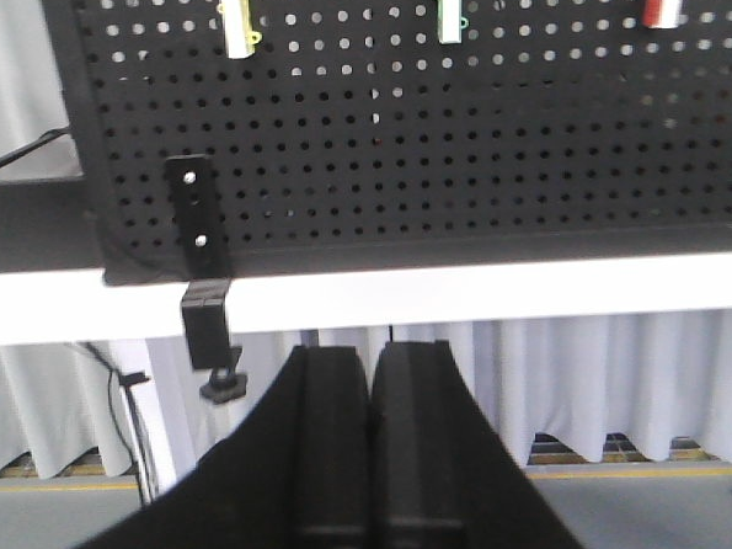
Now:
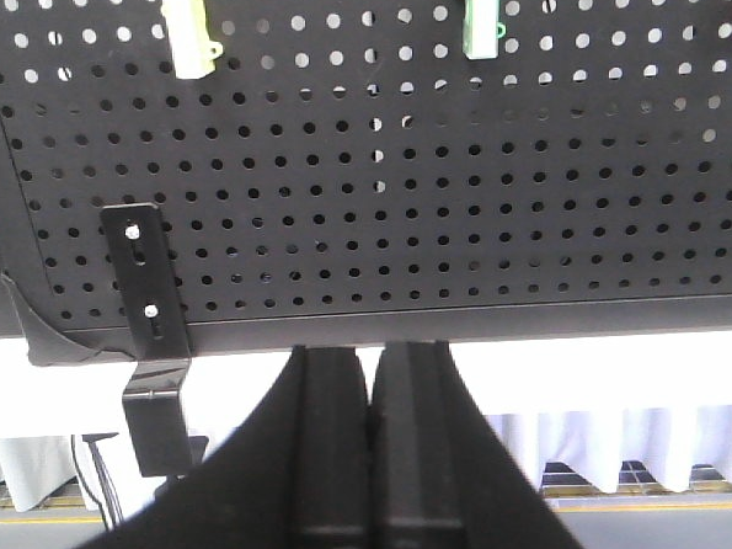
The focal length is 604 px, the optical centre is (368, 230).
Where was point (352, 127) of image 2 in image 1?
[356, 95]
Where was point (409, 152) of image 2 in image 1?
[398, 114]
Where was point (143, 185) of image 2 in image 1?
[198, 140]
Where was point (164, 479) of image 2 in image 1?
[209, 374]
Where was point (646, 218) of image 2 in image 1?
[578, 166]
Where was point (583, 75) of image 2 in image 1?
[526, 56]
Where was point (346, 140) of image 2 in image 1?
[351, 106]
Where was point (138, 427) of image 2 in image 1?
[192, 329]
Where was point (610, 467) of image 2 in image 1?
[595, 439]
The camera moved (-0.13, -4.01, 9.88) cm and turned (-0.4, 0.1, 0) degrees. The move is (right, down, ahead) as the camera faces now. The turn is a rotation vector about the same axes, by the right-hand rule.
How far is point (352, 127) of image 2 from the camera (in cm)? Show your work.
Match in image 1: (356, 95)
Lens distortion: small
Corrected for the turn = (356, 95) rotated by (0.4, -0.1, 0) degrees = (355, 91)
Disparity in y = 91 − 127 = -36 px
Pixels from centre = 91 − 230 = -139 px
Depth = (focal length × move down − pixels from centre × move ahead) ÷ disparity = (604 × (-4.01) − (-139) × 9.88) ÷ (-36) = (-2422.04 − (-1373.32)) ÷ (-36) = -1048.72 ÷ (-36) = 29.1 cm
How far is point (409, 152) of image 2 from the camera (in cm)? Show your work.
Match in image 1: (398, 114)
Lens distortion: small
Corrected for the turn = (398, 114) rotated by (0.4, -0.1, 0) degrees = (397, 110)
Disparity in y = 110 − 152 = -42 px
Pixels from centre = 110 − 230 = -120 px
Depth = (focal length × move down − pixels from centre × move ahead) ÷ disparity = (604 × (-4.01) − (-120) × 9.88) ÷ (-42) = (-2422.04 − (-1185.6)) ÷ (-42) = -1236.44 ÷ (-42) = 29.4 cm
